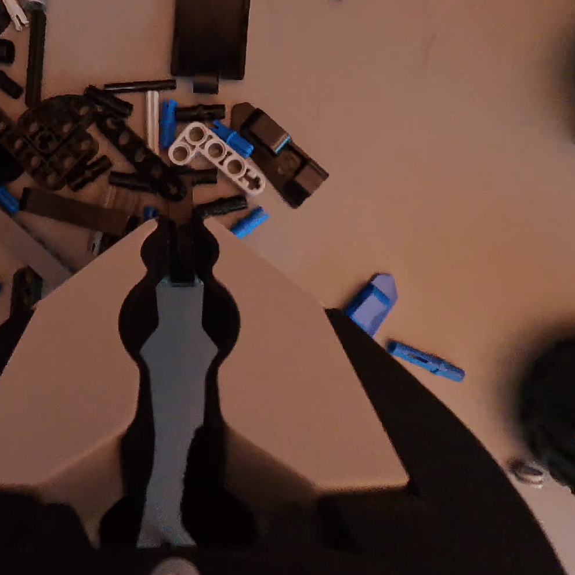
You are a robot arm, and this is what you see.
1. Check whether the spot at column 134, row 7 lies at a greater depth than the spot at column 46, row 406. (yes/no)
yes
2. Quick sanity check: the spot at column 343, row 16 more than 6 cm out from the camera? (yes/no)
yes
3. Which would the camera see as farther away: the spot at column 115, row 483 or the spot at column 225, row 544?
spot at column 225, row 544
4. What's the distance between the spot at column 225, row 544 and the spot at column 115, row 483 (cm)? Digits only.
11.1
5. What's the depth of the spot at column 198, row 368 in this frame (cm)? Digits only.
15.7
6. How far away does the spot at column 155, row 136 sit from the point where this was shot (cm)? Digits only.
14.5
